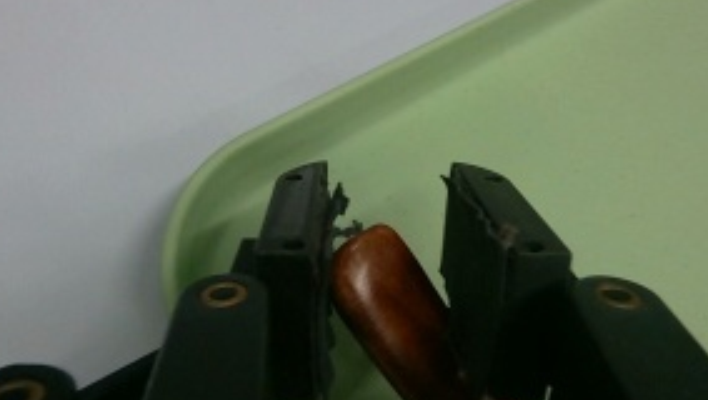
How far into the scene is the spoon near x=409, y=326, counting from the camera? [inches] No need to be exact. The spoon near x=409, y=326 sits 3 inches from the camera.
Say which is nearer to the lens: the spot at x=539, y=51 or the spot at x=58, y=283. Between the spot at x=539, y=51 and the spot at x=58, y=283, the one that comes first in depth is the spot at x=58, y=283.
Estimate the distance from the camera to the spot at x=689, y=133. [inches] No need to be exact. The spot at x=689, y=133 is at a depth of 6 inches.
